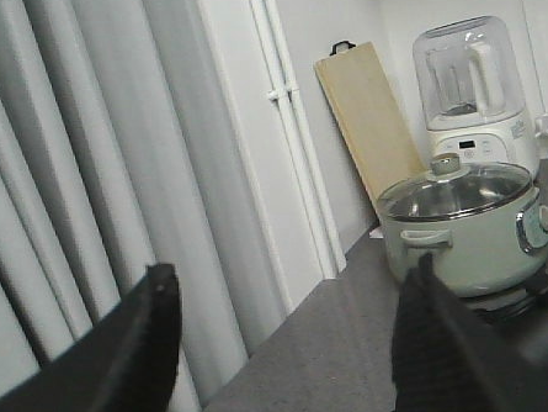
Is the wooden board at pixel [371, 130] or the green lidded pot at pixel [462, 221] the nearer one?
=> The green lidded pot
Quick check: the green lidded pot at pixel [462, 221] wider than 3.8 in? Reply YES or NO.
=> YES
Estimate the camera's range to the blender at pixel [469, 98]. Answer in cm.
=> 127.0 cm
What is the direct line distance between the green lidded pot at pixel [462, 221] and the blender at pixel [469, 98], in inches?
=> 18.9 in
